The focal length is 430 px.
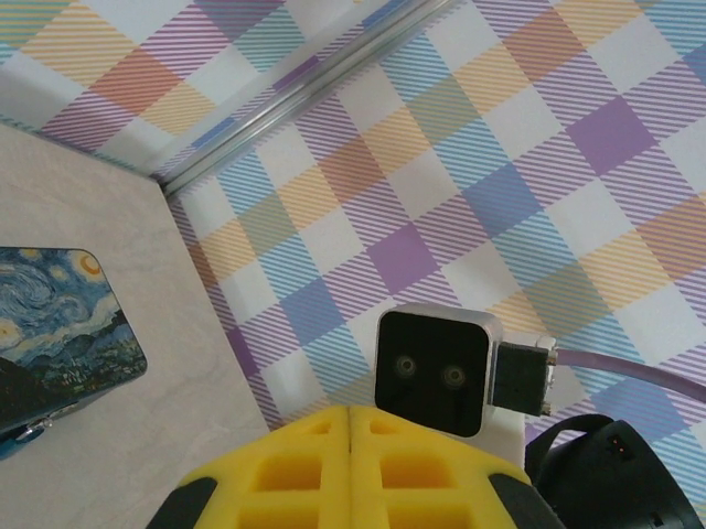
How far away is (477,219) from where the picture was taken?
67.4 centimetres

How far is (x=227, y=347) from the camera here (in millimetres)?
671

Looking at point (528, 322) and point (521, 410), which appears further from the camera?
point (528, 322)

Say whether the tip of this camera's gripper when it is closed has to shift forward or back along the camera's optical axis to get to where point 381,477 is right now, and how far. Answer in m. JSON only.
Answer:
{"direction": "back", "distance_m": 0.029}

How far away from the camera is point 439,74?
0.708m

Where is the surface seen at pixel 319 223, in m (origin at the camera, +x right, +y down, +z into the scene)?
(-0.047, -0.073, 0.746)

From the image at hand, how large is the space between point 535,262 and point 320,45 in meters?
0.481

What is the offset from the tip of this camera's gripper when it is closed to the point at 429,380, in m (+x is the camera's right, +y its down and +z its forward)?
(0.029, 0.007, 0.065)

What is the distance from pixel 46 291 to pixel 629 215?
703 mm

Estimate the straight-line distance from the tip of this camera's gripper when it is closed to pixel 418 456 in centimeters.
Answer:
2.6

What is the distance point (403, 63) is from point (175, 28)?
1.199 ft

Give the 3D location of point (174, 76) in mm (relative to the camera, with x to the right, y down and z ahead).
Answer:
(-242, -267, 606)

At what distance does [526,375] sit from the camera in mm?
145

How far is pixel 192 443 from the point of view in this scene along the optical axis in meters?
0.495

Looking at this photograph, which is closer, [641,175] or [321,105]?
[641,175]

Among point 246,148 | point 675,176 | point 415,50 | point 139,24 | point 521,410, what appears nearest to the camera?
point 521,410

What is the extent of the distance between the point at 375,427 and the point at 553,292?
24.82 inches

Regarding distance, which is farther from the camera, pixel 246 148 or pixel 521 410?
pixel 246 148

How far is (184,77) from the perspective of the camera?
61.7 centimetres

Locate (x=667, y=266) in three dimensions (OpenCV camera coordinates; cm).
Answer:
(44.7, 0.0, 59.6)

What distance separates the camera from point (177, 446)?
0.472 m

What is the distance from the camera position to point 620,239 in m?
0.615

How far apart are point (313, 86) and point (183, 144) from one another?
247 millimetres

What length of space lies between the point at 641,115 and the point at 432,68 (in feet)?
1.041

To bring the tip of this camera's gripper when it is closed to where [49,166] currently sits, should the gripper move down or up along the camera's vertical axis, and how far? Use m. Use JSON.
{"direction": "up", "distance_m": 0.156}

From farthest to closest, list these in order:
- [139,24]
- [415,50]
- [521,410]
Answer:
[415,50], [139,24], [521,410]

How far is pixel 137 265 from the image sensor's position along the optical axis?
1.896 feet
